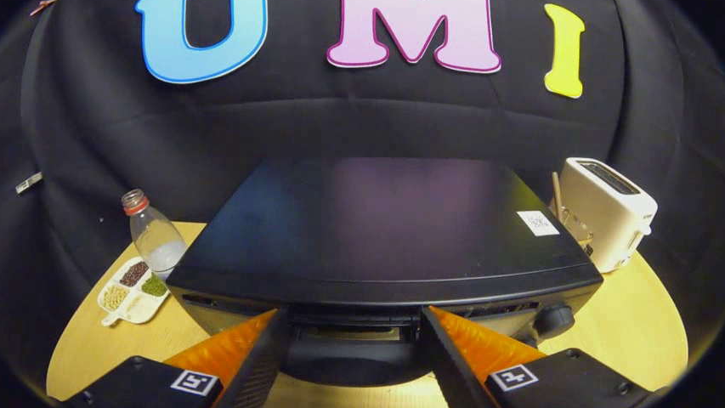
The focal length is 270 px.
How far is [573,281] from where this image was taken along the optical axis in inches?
5.32

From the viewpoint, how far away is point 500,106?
1.718 feet

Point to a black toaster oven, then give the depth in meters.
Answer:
(383,226), 0.197 meters

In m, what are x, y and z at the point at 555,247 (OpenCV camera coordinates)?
(0.147, 0.040, 0.168)

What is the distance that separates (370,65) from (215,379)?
0.547 meters

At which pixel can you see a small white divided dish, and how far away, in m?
(134,291), 0.301 m

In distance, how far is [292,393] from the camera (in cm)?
21.1

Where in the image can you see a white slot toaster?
[606, 211]

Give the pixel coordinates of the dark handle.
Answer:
(358, 364)

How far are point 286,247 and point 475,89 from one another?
0.537m

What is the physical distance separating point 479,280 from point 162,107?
65.9 centimetres

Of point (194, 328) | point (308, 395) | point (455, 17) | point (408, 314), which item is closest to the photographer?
point (408, 314)

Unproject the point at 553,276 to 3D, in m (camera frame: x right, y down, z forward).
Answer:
(0.127, 0.056, 0.142)

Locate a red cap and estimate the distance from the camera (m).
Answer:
(136, 205), 0.210 m

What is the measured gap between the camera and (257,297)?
136 millimetres

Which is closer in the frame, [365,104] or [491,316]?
[491,316]

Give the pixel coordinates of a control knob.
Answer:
[554, 319]

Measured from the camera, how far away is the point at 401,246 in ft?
0.582

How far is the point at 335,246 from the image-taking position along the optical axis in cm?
17.8

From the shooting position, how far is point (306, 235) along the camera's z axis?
18.7 centimetres

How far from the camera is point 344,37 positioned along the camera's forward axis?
1.382 ft

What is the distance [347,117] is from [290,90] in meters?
0.130
